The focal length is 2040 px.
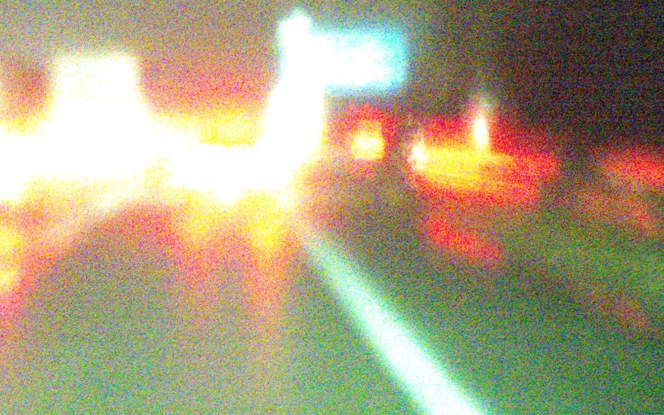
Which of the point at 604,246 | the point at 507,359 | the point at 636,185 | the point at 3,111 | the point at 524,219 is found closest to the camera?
the point at 507,359

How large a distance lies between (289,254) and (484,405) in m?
34.8

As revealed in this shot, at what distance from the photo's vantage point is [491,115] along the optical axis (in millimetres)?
46604

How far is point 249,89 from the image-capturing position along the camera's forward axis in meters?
46.2

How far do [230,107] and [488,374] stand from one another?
3359 centimetres

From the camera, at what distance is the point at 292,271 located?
46380 millimetres

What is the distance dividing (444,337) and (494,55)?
31857 millimetres

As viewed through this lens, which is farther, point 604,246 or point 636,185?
point 636,185

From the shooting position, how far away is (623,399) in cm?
1187

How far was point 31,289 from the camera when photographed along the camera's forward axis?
46052mm

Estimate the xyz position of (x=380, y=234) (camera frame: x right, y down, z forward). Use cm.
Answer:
(110, 60, 4629)

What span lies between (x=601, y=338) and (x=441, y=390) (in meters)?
3.62

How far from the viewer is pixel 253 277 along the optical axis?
46.3 metres

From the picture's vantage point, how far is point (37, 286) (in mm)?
46259

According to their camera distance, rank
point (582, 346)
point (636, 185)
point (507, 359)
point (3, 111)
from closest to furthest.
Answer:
point (507, 359) < point (582, 346) < point (636, 185) < point (3, 111)

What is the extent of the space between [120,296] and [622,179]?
21268 millimetres

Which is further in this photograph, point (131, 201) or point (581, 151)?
point (131, 201)

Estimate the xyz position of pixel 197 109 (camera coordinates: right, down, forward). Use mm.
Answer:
(-3049, -2201, 46141)

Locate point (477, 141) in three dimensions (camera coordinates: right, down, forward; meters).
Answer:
(3.29, -1.48, 46.30)

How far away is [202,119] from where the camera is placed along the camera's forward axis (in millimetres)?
46179

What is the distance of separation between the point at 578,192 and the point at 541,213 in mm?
1361

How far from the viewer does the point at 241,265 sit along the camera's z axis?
152 ft

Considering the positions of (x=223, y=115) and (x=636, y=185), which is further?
(x=223, y=115)
